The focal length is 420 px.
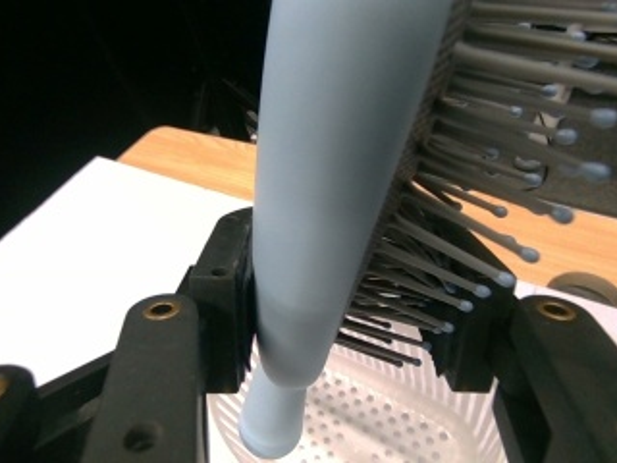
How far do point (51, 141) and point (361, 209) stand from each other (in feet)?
4.233

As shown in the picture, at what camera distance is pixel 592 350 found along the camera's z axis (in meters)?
0.063

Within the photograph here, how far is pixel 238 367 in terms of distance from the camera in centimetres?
8.0

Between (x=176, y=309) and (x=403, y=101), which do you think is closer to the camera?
(x=403, y=101)

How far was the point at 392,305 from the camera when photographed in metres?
0.086

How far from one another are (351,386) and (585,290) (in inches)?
7.17

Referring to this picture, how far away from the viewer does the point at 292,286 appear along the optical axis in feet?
0.231

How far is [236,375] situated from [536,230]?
32.9 centimetres

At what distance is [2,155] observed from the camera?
39.90 inches

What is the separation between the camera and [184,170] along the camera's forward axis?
19.84 inches

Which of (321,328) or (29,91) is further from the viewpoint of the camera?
(29,91)

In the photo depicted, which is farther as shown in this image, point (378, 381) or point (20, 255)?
point (20, 255)

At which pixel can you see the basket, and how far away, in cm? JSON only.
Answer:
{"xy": [375, 413], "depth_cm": 25.4}

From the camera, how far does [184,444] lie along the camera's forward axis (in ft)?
0.156

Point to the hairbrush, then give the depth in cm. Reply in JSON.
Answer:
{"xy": [346, 174], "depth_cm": 5.6}

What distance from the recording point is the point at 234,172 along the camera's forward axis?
0.481 metres

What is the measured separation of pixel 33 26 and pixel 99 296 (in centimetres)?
100.3

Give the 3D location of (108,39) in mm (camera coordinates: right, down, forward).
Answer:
(-579, -557, 1195)

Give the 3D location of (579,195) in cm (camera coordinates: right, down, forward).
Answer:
(77.1, -10.2, 120.2)
